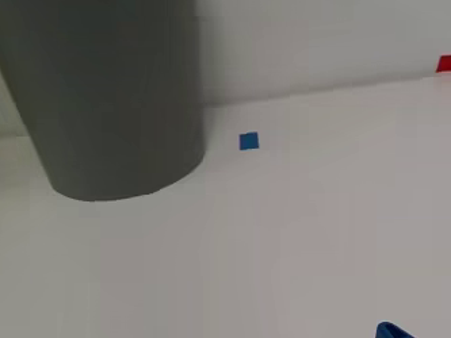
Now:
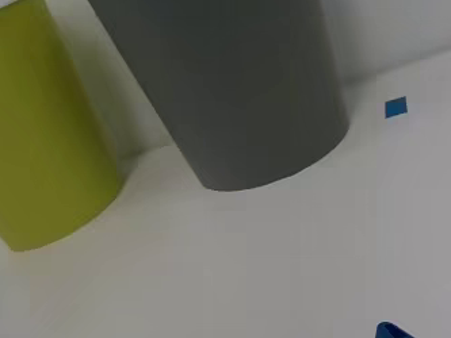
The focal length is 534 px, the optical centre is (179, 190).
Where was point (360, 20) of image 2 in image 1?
[224, 51]
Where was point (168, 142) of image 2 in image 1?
[15, 135]
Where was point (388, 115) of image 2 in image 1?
[241, 147]
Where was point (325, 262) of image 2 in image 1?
[182, 290]
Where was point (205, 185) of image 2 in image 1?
[55, 189]
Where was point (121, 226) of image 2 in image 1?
out of view
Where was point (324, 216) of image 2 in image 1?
[181, 242]
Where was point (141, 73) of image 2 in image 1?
[7, 64]
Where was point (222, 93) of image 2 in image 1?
[94, 103]
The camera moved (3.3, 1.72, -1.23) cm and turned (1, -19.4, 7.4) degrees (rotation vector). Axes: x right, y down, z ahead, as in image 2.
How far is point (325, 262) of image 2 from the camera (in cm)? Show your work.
Match in image 1: (182, 290)
Lens distortion: small
With the camera's turn undone = (182, 290) rotated by (-1, 19.4, -7.4) degrees = (385, 293)
Parallax in x = 385 - 325 = 60 px
Pixels from centre = 385 - 179 = 206 px
Depth = (focal length × move right - pixels from centre × move ahead) / parallax = (534 × 3.3 - 206 × (-1.23)) / 60 = (1762.2 - (-253.38)) / 60 = 2015.58 / 60 = 33.6 cm
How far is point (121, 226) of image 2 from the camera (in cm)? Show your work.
Match in image 1: out of view, so can't triangulate
Depth ≈ 53.0 cm
